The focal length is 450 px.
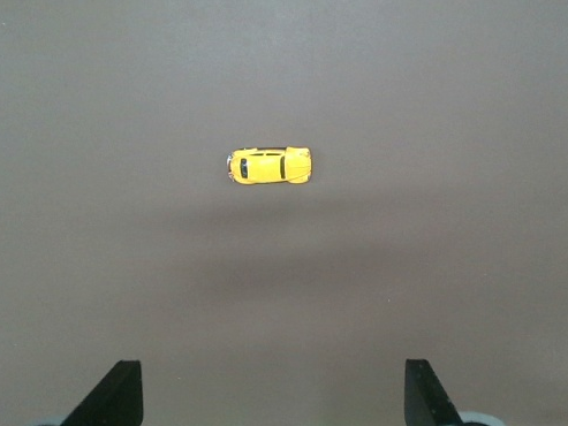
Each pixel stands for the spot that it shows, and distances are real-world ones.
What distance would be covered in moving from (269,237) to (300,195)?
0.075m

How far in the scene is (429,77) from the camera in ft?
1.861

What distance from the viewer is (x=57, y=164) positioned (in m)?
0.603

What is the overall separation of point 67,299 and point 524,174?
67.1cm

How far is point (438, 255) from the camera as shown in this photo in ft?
2.079

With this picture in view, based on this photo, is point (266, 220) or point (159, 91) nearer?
point (159, 91)

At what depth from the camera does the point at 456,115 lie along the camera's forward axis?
0.580 metres

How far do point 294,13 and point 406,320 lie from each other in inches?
18.02

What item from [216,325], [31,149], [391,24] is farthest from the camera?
[216,325]

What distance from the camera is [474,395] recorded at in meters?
0.696

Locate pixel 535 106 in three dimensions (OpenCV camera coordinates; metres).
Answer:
(0.336, -0.142, 0.575)

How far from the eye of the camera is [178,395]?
2.295 feet

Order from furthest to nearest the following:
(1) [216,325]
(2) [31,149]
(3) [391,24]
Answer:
(1) [216,325], (2) [31,149], (3) [391,24]

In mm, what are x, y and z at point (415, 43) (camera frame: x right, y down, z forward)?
(168, -217, 556)

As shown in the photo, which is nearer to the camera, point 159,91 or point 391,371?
point 159,91

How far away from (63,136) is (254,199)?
0.262 metres

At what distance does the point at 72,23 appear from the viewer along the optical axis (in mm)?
554

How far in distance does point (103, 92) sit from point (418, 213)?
1.478ft

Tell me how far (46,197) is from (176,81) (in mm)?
240

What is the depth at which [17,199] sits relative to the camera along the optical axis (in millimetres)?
616

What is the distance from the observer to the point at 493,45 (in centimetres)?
55.5

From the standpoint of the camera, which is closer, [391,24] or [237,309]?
[391,24]

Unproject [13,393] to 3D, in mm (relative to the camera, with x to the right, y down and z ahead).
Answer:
(-410, 273, 698)
